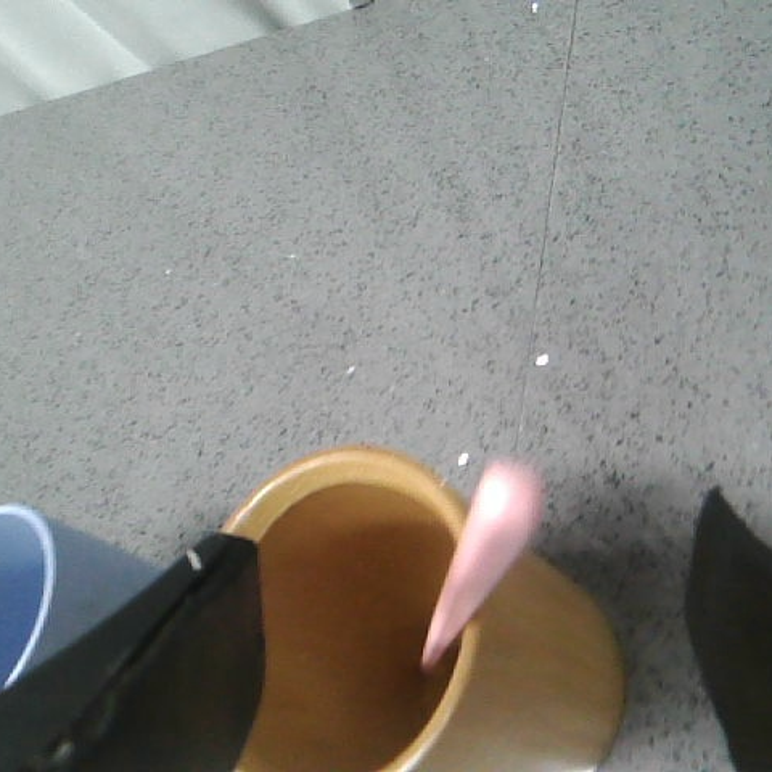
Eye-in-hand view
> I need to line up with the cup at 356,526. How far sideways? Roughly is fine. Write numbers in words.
Left: three centimetres.
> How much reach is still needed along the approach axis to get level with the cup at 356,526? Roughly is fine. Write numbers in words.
Ten centimetres.
